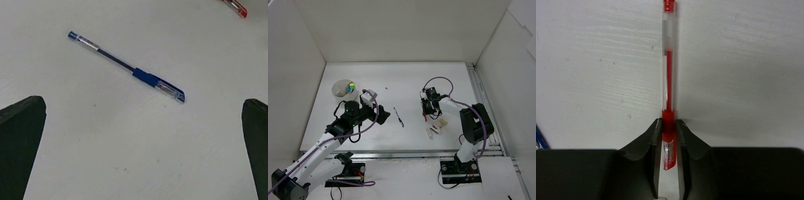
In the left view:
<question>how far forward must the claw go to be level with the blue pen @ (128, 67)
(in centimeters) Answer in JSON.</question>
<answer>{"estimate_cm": 14.8}</answer>
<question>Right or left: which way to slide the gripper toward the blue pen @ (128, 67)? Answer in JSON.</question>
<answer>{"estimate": "left"}</answer>
